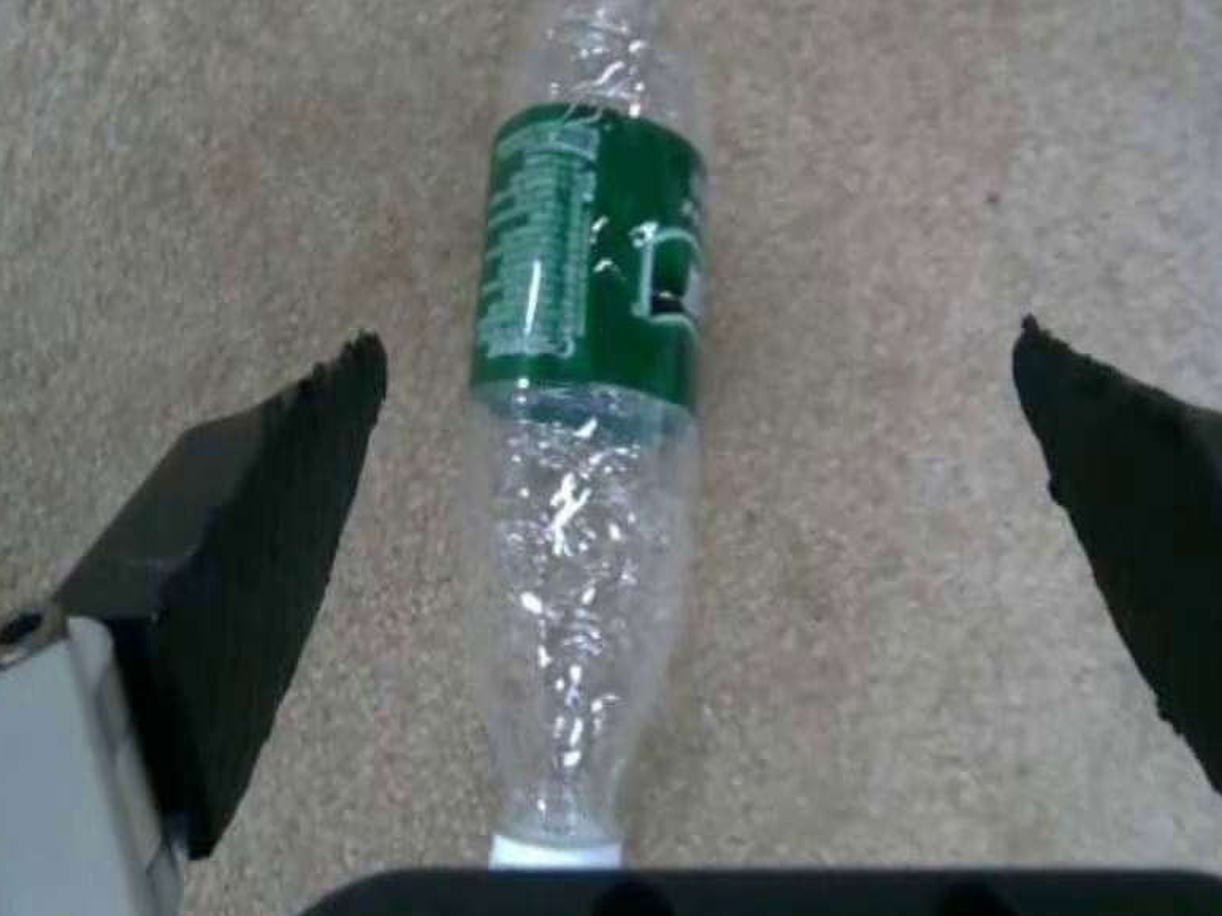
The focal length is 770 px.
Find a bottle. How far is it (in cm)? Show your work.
Pixel: (587, 430)
Endpoints: (469, 427), (697, 437)
Span in the image = sqrt((697 - 469)**2 + (437 - 427)**2) = 228 px
Physical span ~ 5.7 cm
Depth = focal length * physical span / span in the image = 770 * 5.7 / 228 = 19.2 cm
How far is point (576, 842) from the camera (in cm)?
18.1
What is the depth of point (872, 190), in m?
0.263
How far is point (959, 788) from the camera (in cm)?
22.2
